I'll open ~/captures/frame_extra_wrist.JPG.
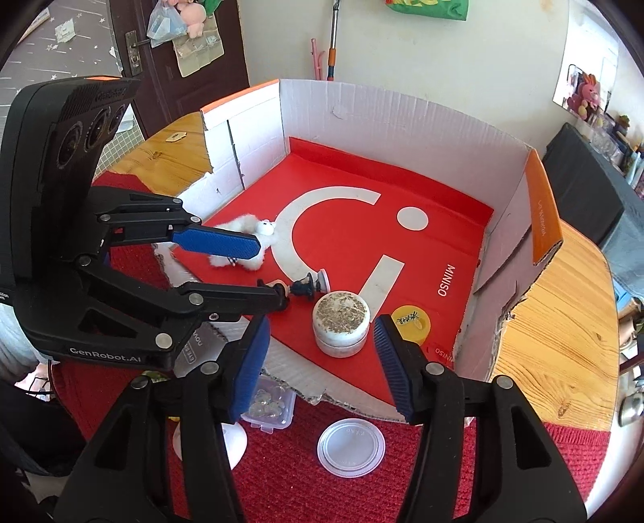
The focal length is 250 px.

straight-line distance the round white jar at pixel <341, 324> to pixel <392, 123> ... 19.5 cm.
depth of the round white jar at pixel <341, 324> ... 13.9 cm.
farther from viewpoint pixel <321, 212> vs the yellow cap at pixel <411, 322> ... Pixel <321, 212>.
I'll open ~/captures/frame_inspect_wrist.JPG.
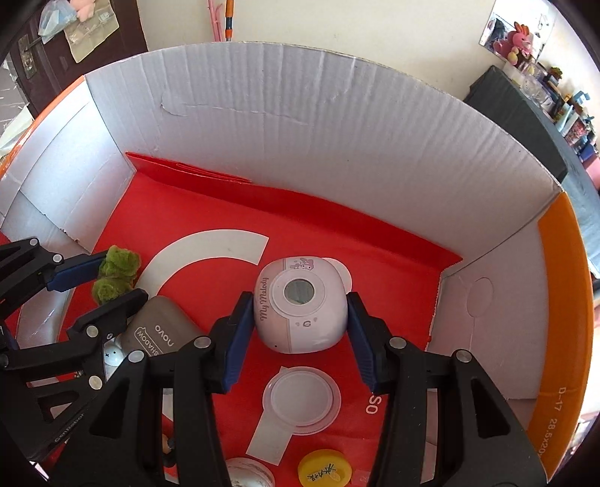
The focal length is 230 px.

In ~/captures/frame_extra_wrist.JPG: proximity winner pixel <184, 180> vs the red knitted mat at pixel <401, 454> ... The red knitted mat at pixel <401, 454>.
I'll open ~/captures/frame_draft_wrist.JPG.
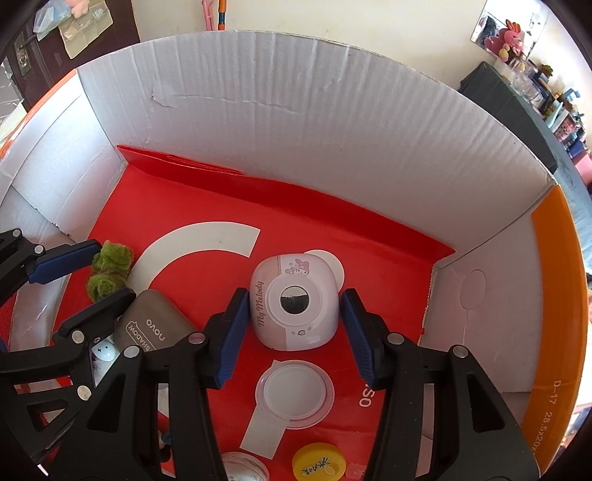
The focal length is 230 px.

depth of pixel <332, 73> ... 6.7 cm.
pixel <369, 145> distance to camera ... 8.7 cm.
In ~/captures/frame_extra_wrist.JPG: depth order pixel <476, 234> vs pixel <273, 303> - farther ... Pixel <476, 234>.
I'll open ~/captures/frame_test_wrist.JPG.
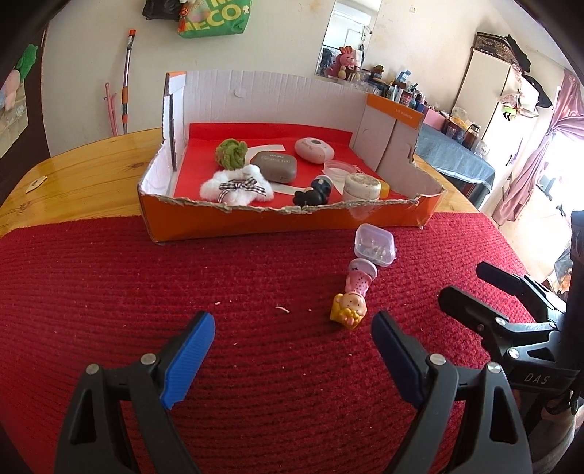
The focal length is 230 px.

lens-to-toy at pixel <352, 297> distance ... 12.7 cm.
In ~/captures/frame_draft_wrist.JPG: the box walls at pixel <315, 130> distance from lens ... 9.1 cm.
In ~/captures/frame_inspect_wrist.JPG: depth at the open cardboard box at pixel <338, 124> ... 8.6 cm.
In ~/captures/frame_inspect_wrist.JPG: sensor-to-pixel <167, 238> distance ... 14.0 cm.
